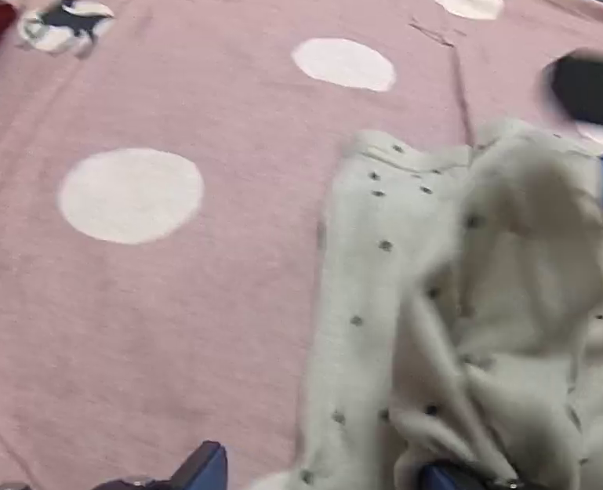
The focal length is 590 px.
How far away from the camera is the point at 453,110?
365 millimetres

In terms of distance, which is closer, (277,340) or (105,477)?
(105,477)

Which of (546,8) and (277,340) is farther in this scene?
(546,8)

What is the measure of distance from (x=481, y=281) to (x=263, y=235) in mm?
135

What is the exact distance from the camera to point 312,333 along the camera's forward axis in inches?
9.02

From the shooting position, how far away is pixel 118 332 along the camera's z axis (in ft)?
0.713

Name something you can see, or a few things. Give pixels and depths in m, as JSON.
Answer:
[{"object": "cream dotted garment", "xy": [530, 345], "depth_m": 0.141}, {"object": "pink polka-dot blanket", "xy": [235, 142], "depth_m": 0.309}]

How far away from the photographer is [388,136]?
0.320 m

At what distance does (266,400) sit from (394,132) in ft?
0.633

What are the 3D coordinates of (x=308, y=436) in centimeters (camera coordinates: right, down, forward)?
(0.2, 6.4, 18.7)

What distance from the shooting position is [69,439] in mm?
184

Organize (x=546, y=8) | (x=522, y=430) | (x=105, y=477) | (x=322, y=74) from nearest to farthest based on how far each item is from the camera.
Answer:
(x=522, y=430), (x=105, y=477), (x=322, y=74), (x=546, y=8)

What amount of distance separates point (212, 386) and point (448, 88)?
0.272 m

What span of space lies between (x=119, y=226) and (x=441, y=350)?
168mm

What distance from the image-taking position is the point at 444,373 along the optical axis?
0.134 metres

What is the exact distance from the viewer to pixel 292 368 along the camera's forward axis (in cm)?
21.8

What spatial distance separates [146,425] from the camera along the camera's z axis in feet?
0.632

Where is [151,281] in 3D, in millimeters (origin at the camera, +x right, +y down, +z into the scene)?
(-63, 14, 237)
